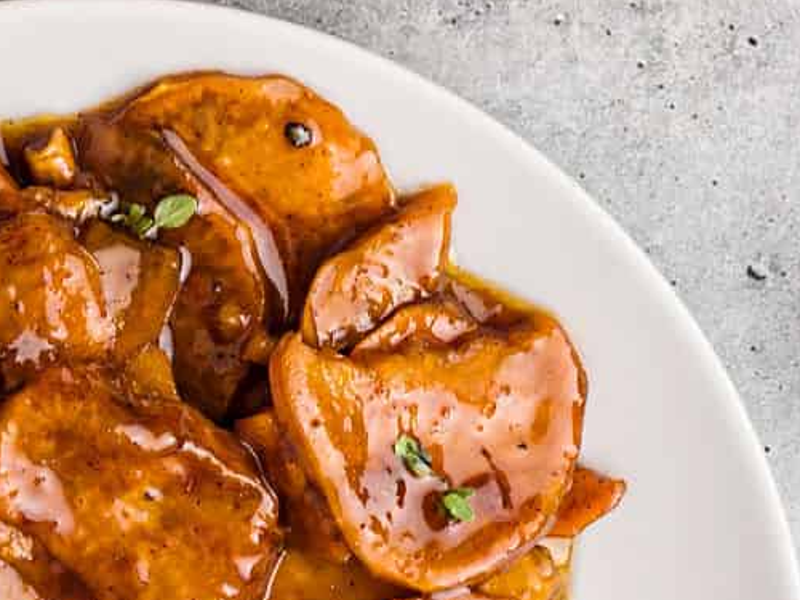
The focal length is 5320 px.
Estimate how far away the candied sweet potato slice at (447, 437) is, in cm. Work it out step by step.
Endpoints: (273, 403), (584, 403)
Real span ≈ 5.5 cm
Span in the image = 584 − 273 = 311 px
Depth = focal length × real span / span in the image = 5320 × 5.5 / 311 = 94.1 cm
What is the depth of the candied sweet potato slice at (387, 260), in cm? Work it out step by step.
Endpoints: (300, 332), (452, 216)
Real span ≈ 3.4 cm
Span in the image = √((452 − 300)² + (332 − 216)²) = 191 px
Depth = focal length × real span / span in the image = 5320 × 3.4 / 191 = 94.7 cm
